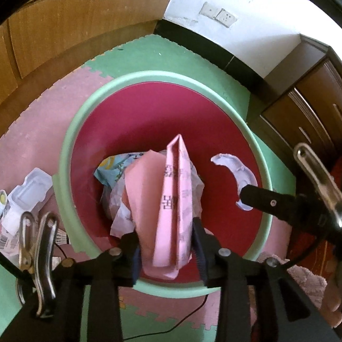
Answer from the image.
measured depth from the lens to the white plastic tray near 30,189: 253mm.
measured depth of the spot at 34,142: 323mm.
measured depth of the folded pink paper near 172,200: 101mm.
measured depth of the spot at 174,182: 106mm.
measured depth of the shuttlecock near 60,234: 264mm.
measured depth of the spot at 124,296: 281mm.
